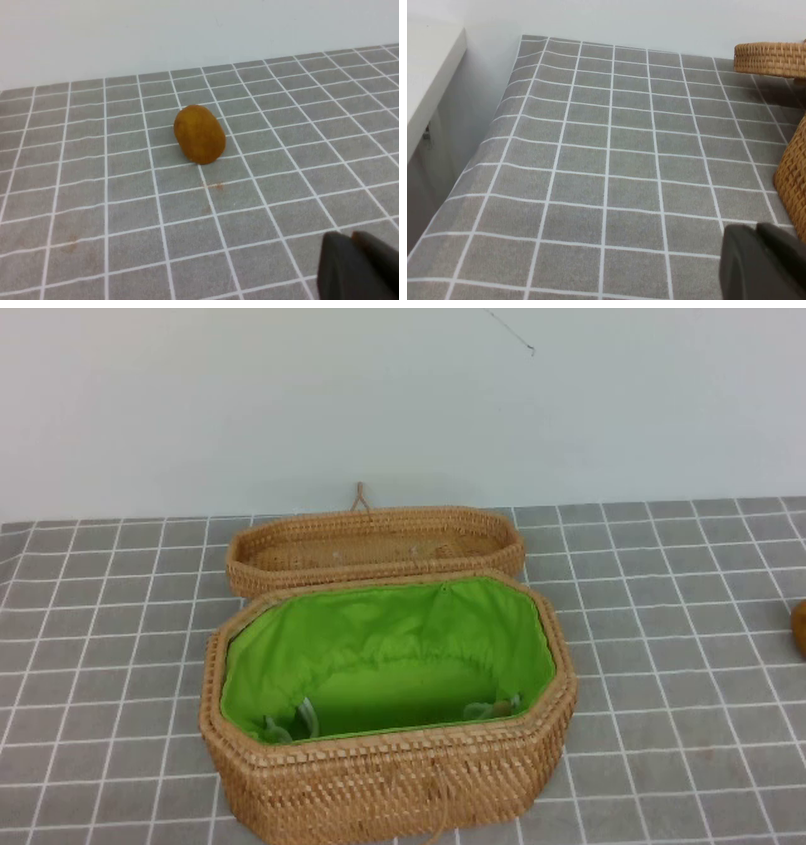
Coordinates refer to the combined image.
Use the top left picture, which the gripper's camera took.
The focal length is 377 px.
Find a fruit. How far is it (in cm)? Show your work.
Location: (199, 134)
Endpoints: (179, 145), (219, 124)
Apparent span = sqrt((219 - 179)^2 + (145 - 124)^2) = 45 px
Physical span ≈ 5.0 cm
Distance = focal length * physical span / apparent span = 377 * 5.0 / 45 = 41.9 cm
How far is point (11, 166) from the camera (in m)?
0.395
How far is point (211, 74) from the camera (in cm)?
58.2
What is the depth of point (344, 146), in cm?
45.4
